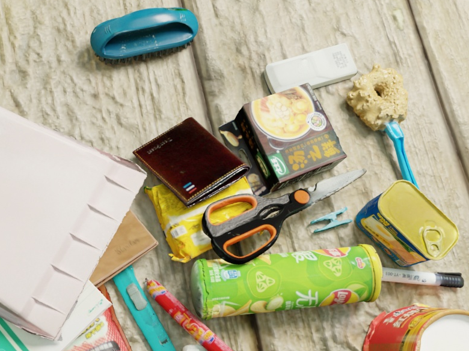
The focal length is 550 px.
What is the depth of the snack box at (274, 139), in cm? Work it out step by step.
Opposite edges: (227, 147), (319, 102)
True size ≈ 13.2 cm
Size in pixels = sqrt((319 - 227)^2 + (147 - 102)^2) = 102 px
Depth = focal length * true size / size in pixels = 550 * 13.2 / 102 = 71.2 cm
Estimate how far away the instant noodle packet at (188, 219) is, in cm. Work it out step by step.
Opposite edges: (144, 191), (252, 191)
True size ≈ 13.3 cm
Size in pixels = 252 - 144 = 108 px
Depth = focal length * true size / size in pixels = 550 * 13.3 / 108 = 67.7 cm
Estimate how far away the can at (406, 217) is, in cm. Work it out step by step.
Opposite edges: (376, 196), (442, 258)
True size ≈ 11.2 cm
Size in pixels = sqrt((442 - 376)^2 + (258 - 196)^2) = 91 px
Depth = focal length * true size / size in pixels = 550 * 11.2 / 91 = 67.7 cm
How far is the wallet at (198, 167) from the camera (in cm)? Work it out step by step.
Opposite edges: (133, 151), (248, 169)
True size ≈ 14.3 cm
Size in pixels = sqrt((248 - 133)^2 + (169 - 151)^2) = 116 px
Depth = focal length * true size / size in pixels = 550 * 14.3 / 116 = 67.8 cm
